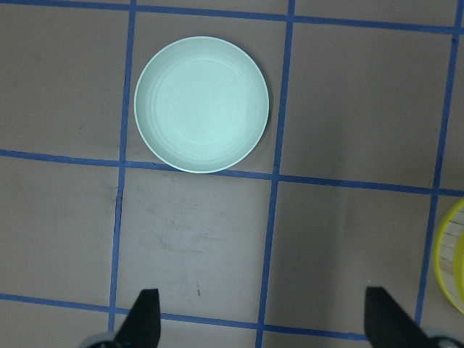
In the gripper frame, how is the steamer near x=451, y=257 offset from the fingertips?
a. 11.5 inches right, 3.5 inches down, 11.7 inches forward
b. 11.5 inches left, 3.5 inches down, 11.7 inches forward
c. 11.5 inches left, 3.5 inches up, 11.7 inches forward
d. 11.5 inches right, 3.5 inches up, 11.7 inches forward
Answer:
a. 11.5 inches right, 3.5 inches down, 11.7 inches forward
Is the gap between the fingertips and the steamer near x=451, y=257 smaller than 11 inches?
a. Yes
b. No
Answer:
b. No
